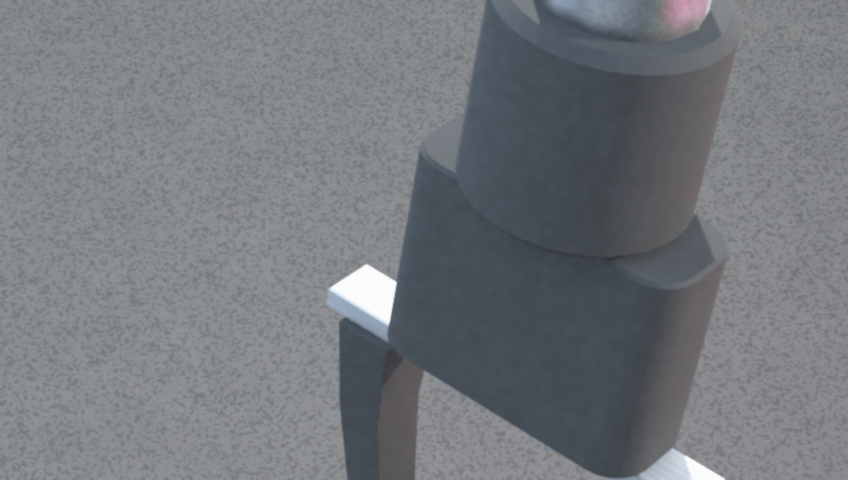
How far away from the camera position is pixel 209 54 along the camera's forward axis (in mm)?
2699

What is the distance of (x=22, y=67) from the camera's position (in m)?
2.673

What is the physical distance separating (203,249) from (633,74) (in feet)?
6.363

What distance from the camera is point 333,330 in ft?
7.705

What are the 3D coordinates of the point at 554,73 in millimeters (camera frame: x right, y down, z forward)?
(28, -36, 522)

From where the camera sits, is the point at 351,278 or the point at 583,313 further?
the point at 351,278

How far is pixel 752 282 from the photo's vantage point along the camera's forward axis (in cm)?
241.7

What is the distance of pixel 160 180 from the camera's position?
8.278 feet

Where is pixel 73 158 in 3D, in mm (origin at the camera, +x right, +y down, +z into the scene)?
(-366, -85, 2549)

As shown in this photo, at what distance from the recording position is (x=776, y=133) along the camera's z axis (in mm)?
2609

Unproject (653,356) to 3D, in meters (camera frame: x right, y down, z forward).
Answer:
(0.052, 0.027, 0.558)

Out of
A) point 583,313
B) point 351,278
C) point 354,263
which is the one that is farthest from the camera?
point 354,263

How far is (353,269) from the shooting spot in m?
2.419

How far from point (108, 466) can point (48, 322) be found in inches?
8.24

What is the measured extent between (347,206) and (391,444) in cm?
185.8

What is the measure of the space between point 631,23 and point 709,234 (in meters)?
0.067

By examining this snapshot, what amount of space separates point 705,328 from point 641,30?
0.278 ft

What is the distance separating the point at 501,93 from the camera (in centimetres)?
53.5

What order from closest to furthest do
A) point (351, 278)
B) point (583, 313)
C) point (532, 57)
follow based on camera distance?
point (532, 57) → point (583, 313) → point (351, 278)

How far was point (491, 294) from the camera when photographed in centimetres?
57.7

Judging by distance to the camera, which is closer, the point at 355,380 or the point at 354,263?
the point at 355,380

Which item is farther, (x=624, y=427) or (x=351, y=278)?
(x=351, y=278)

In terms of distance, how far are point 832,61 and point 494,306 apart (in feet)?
7.189
